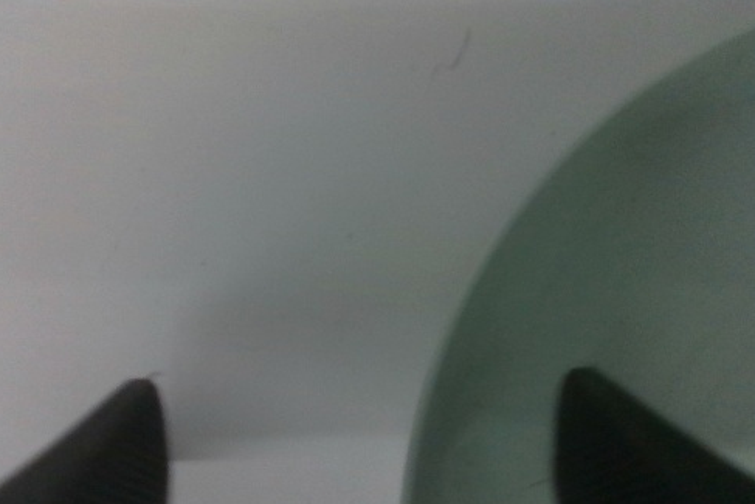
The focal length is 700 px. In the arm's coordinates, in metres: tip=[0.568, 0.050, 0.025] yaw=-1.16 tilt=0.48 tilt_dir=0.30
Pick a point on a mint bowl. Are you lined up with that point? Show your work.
Mint bowl: at (648, 253)
Spot straight below the gripper: (352, 419)
Gap right in the picture: about 0.062 m
Gap up in the picture: about 0.031 m
Picture right, in the arm's axes = (cos(yaw), sin(yaw)) = (cos(-1.16), sin(-1.16)) = (0.399, -0.917)
Picture up, in the arm's axes = (-sin(yaw), cos(yaw)) = (0.917, 0.399)
Move = gap right * picture right + gap up * picture up = 0.062 * (0.399, -0.917) + 0.031 * (0.917, 0.399) = (0.053, -0.044) m
New position = tip + move = (0.568, 0.050) + (0.053, -0.044) = (0.621, 0.006) m
Length of the move = sqrt(0.053^2 + (-0.044)^2) = 0.069 m
Lined up (within 0.02 m)? 0.069 >= 0.02, so no
